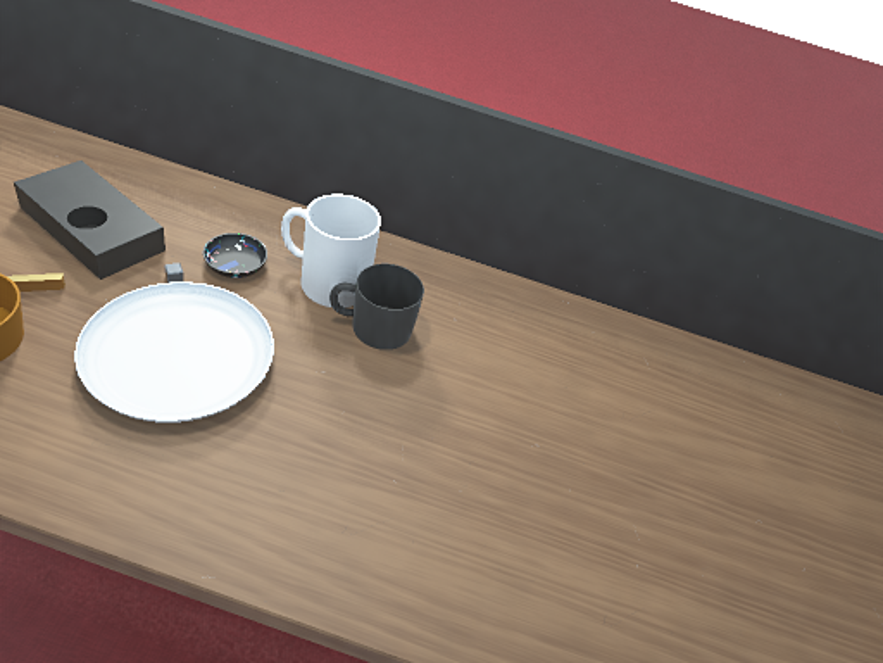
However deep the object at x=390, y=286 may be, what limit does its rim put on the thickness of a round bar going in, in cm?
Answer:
7.9
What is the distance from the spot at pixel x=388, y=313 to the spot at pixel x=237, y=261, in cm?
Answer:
23.7
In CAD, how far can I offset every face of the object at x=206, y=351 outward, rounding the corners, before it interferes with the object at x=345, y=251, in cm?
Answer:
7.8
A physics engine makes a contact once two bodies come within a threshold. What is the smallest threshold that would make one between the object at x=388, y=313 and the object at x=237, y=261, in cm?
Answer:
11.0
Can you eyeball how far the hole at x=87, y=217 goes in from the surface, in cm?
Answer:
3.0
